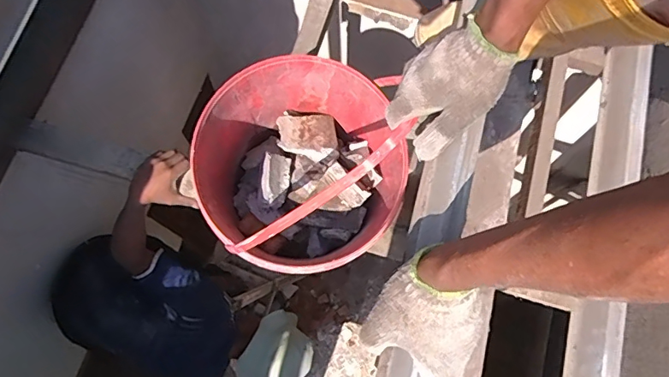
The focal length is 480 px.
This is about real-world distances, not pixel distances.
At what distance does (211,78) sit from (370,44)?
62.5 centimetres

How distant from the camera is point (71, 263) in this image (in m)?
1.426

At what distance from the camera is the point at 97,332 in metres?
1.539

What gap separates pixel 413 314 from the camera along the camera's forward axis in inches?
16.50

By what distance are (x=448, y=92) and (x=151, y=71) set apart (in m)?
1.379

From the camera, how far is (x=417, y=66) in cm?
50.9

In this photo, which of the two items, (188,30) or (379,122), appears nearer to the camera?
(379,122)

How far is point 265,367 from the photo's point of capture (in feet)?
4.461

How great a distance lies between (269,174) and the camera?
795 mm

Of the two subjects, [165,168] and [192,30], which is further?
[192,30]

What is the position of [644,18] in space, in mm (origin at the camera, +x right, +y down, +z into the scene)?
(268, -147, 414)

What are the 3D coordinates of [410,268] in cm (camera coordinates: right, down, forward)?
(6.7, 7.1, 42.3)

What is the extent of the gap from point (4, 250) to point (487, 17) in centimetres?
137.7

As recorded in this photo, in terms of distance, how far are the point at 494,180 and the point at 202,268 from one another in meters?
1.767

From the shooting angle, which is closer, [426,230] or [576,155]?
[426,230]

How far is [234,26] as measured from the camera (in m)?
1.741

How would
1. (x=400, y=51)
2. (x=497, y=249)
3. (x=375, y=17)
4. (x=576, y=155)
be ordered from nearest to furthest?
(x=497, y=249) → (x=375, y=17) → (x=400, y=51) → (x=576, y=155)

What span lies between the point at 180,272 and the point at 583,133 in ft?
6.871

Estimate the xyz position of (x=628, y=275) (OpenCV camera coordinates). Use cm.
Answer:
(15.0, 4.4, 24.4)

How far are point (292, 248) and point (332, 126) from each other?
239 mm

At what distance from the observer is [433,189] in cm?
51.1

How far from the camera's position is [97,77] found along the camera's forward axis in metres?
1.464

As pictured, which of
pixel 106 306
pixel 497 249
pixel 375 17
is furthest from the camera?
pixel 106 306
